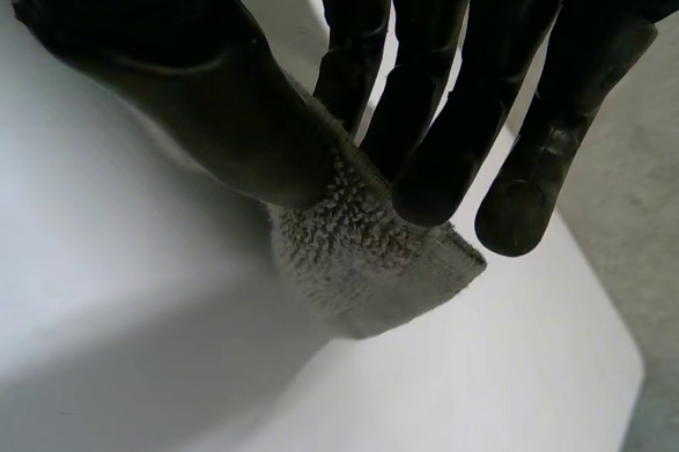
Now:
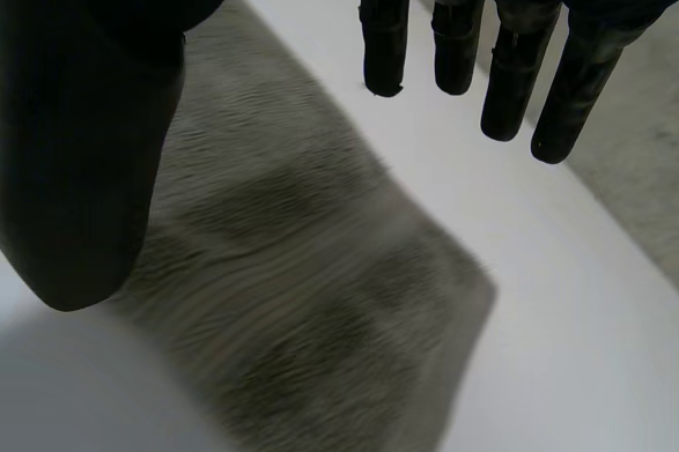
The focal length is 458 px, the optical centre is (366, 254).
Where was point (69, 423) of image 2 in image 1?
[193, 302]
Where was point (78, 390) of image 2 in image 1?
[198, 288]
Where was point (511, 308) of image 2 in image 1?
[461, 308]
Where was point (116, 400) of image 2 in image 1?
[214, 298]
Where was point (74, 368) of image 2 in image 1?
[198, 277]
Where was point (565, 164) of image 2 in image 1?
[555, 209]
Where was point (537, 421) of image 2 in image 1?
[455, 382]
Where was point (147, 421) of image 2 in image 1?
[226, 312]
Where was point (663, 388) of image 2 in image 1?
[575, 396]
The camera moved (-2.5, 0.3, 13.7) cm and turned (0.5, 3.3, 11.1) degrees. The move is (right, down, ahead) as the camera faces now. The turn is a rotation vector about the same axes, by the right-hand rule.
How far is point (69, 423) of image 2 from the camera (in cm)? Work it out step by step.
Same point in image 1: (193, 302)
Lens distortion: small
With the camera's turn undone = (193, 302) rotated by (-0.5, -3.3, -11.1) degrees = (175, 343)
Parallax in x = 175 - 69 = 106 px
Pixels from centre = 175 - 366 = -191 px
Depth = (focal length * move right - pixels from centre * move ahead) / parallax = (458 * (-2.5) - (-191) * 13.7) / 106 = (-1145 - (-2616.7)) / 106 = 1471.7 / 106 = 13.9 cm
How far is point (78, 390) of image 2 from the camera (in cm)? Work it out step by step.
Same point in image 1: (198, 288)
Lens distortion: small
With the camera's turn undone = (198, 288) rotated by (-0.5, -3.3, -11.1) degrees = (178, 328)
Parallax in x = 178 - 78 = 100 px
Pixels from centre = 178 - 366 = -188 px
Depth = (focal length * move right - pixels from centre * move ahead) / parallax = (458 * (-2.5) - (-188) * 13.7) / 100 = (-1145 - (-2575.6)) / 100 = 1430.6 / 100 = 14.3 cm
